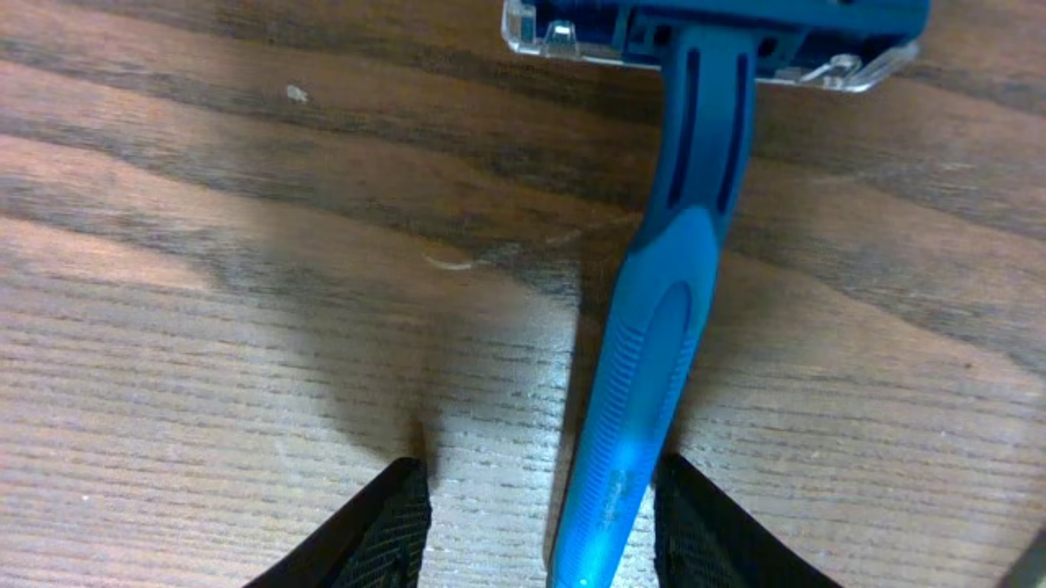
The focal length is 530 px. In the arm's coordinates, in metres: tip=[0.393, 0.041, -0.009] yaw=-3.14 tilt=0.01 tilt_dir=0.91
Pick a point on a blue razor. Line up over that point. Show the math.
Blue razor: at (721, 46)
Spot straight below the gripper: (521, 472)
Offset right in the image ≈ 0.020 m
Offset up in the image ≈ 0.071 m
Image right, in the arm's axes = (cos(yaw), sin(yaw)) = (cos(-3.14), sin(-3.14)) = (-1.000, -0.002)
Image up, in the arm's axes = (-sin(yaw), cos(yaw)) = (0.002, -1.000)
Move = offset right · image right + offset up · image up = 0.020 · (-1.000, -0.002) + 0.071 · (0.002, -1.000) = (-0.020, -0.071) m
New position = tip + move = (0.393, 0.041) + (-0.020, -0.071) = (0.373, -0.030) m
Distance to move = √((-0.020)² + (-0.071)²) = 0.074 m
Lined up to begin with (within 0.02 m)? 0.074 ≥ 0.02, so no
